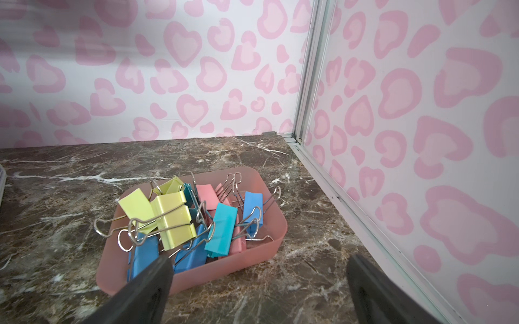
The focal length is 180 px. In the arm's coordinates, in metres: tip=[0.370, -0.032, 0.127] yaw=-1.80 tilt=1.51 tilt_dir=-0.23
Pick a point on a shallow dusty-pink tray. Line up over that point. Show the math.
Shallow dusty-pink tray: at (252, 253)
Where the gripper would land: below the image
Gap right in the image ≈ -0.003 m
Gap up in the image ≈ 0.061 m
Image right, in the arm's axes = (cos(yaw), sin(yaw)) = (cos(-1.80), sin(-1.80)) = (-0.227, -0.974)
Image up, in the arm's axes = (-sin(yaw), cos(yaw)) = (0.974, -0.227)
Move = gap right * image right + gap up * image up = -0.003 * (-0.227, -0.974) + 0.061 * (0.974, -0.227) = (0.060, -0.011) m
New position = tip + move = (0.370, -0.032) + (0.060, -0.011) = (0.430, -0.043) m
Distance to move = sqrt(0.060^2 + (-0.011)^2) = 0.061 m
Lined up before the move (within 0.02 m)? 0.061 >= 0.02, so no
